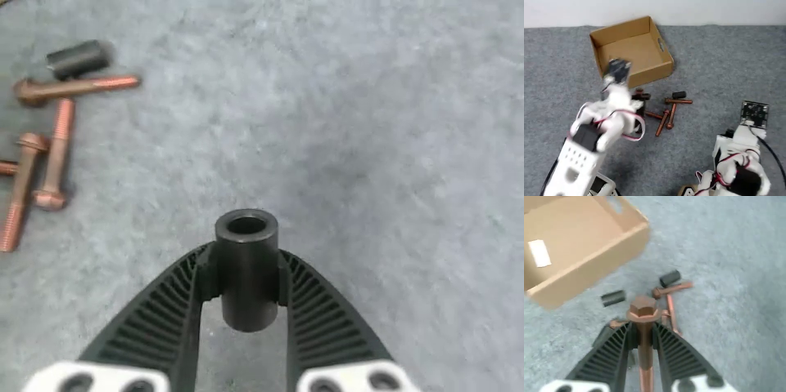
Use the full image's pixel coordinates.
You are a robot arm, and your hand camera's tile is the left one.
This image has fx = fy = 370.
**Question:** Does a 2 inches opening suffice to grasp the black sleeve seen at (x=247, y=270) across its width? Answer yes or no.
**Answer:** yes

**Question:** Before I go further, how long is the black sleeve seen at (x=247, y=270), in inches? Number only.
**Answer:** 1.7

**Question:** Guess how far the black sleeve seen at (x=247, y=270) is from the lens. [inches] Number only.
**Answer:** 4.6

